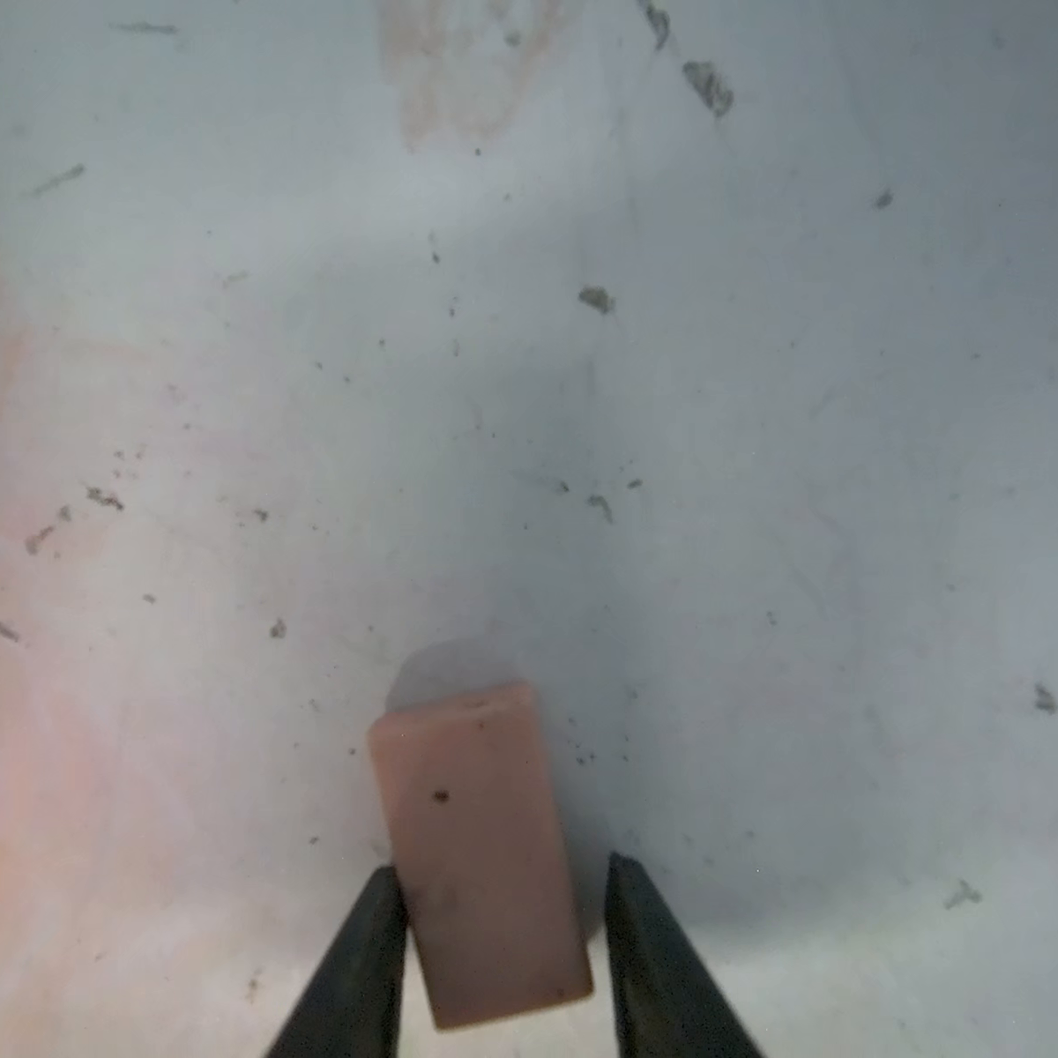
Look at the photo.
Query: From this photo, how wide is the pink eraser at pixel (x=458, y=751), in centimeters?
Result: 2.5 centimeters
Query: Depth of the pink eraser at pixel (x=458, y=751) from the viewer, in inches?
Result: 3.4 inches
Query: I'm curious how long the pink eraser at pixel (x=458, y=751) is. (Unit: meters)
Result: 0.046 meters
